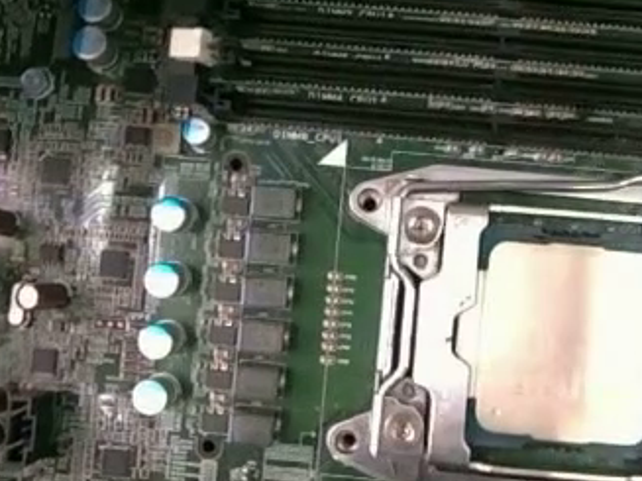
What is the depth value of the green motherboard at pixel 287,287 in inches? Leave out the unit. 7.1
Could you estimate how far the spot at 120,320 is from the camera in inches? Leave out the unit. 7.4
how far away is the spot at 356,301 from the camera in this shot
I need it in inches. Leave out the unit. 7.2
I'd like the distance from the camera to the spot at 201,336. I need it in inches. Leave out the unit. 7.3
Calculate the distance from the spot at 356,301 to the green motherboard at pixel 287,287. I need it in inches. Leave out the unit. 0.7
